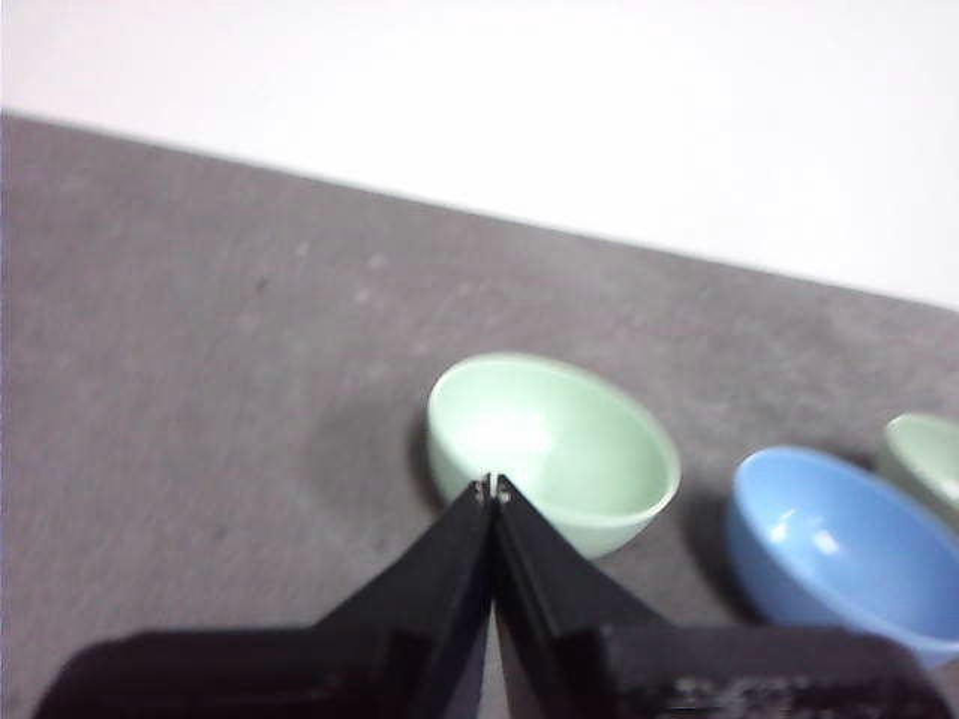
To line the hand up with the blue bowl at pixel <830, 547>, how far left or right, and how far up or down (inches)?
Right 8.2 in; down 7.2 in
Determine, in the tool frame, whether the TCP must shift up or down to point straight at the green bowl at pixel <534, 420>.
Down
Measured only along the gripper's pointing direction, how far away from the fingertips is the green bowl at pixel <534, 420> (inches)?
10.6 in
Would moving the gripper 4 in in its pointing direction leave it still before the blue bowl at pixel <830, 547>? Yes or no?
Yes
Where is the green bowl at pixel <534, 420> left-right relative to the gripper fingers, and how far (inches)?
Right 1.1 in
